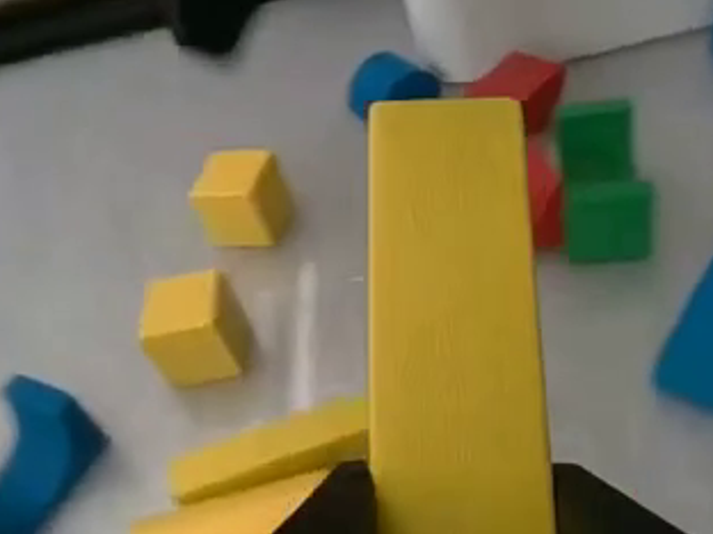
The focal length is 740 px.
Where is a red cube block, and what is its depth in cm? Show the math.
Location: (549, 195)
Edge pixels: (541, 148), (550, 248)
Span in pixels = √((550 - 541)² + (248 - 148)²) = 100 px
Physical span ≈ 4.0 cm
Distance = focal length · physical span / span in pixels = 740 · 4.0 / 100 = 29.6 cm
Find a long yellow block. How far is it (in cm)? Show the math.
Location: (458, 395)
Edge pixels: (370, 349), (539, 338)
Span in pixels = √((539 - 370)² + (349 - 338)²) = 169 px
Physical span ≈ 2.3 cm
Distance = focal length · physical span / span in pixels = 740 · 2.3 / 169 = 10.1 cm
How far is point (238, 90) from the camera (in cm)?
41.5
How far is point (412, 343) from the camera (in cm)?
10.4
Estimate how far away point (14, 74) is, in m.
0.50
